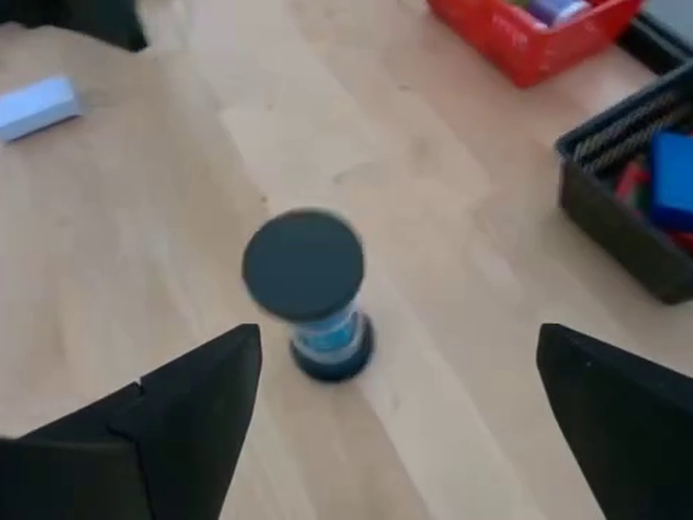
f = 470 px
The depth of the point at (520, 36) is 31.5 cm.
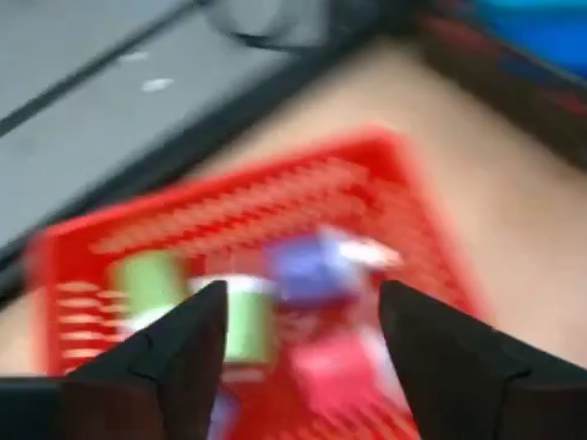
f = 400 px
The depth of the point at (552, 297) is 18.5 cm.
